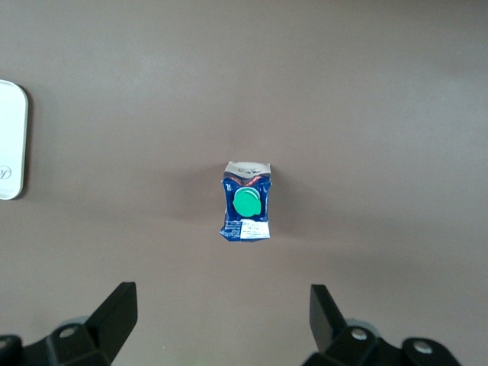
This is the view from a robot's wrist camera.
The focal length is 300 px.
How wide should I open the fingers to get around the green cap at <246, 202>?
32 mm
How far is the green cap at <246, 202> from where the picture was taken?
347 mm
